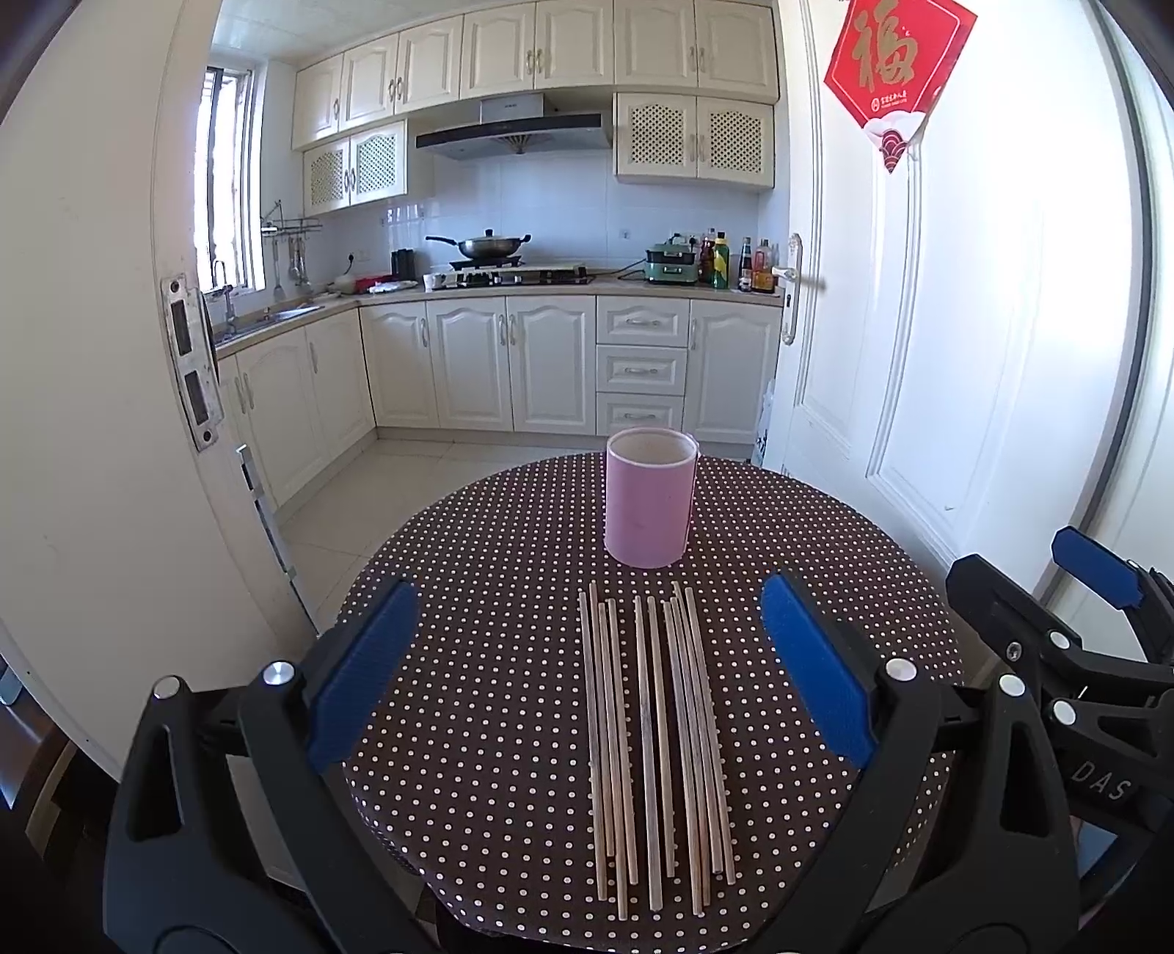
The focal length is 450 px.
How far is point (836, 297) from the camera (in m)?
0.686
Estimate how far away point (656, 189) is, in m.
1.901
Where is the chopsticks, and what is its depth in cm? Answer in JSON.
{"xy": [654, 742], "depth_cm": 23.8}
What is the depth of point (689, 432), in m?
1.965
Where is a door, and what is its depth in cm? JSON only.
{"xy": [954, 331], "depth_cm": 39.8}
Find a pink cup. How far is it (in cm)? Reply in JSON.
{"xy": [651, 497], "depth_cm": 35.3}
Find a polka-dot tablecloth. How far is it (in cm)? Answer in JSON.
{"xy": [478, 734], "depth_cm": 24.0}
